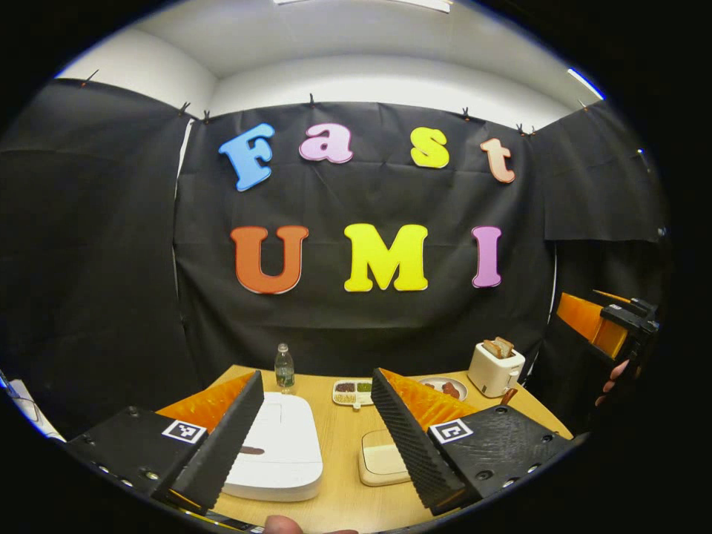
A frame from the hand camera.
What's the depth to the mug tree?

Not in frame.

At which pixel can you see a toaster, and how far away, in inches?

(496, 367), 22.1 inches

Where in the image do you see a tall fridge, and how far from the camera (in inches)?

No tall fridge visible.

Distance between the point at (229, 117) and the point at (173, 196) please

20.3 inches.

